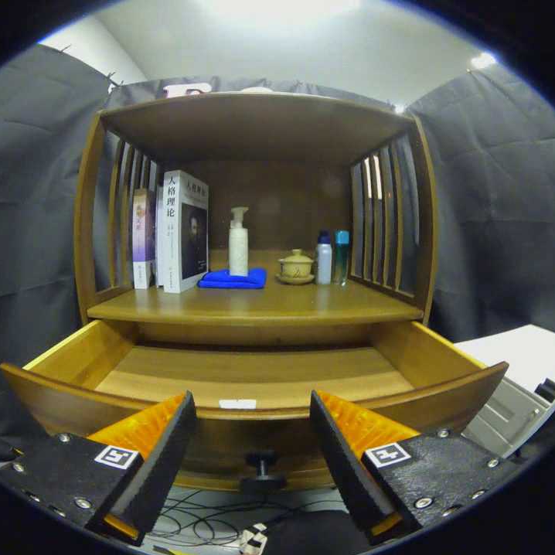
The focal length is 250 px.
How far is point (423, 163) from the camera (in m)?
0.30
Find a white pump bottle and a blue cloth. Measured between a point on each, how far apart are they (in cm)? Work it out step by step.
White pump bottle: pixel (238, 233), depth: about 56.7 cm
Blue cloth: pixel (217, 279), depth: about 54.3 cm
Offset across the image: about 13.1 cm
Depth offset = 56.7 - 54.3 = 2.4 cm
Total distance = sqrt(offset across the image^2 + depth offset^2) = sqrt(13.1^2 + 2.4^2) = 13.3 cm
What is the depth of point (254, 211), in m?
0.66
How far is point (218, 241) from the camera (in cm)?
67.4
